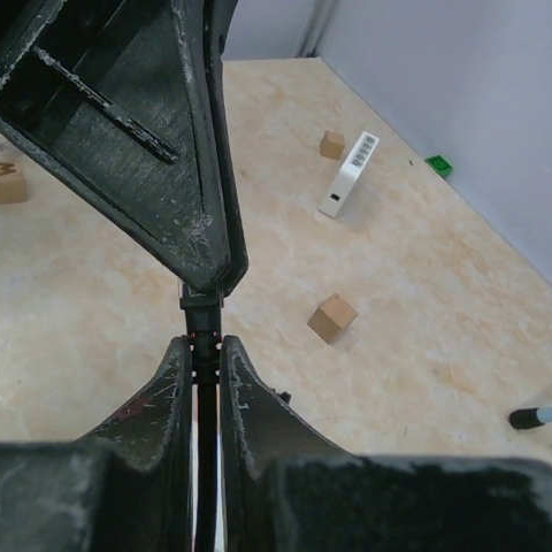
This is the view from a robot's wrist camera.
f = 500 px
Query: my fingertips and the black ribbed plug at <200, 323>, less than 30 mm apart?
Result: Yes
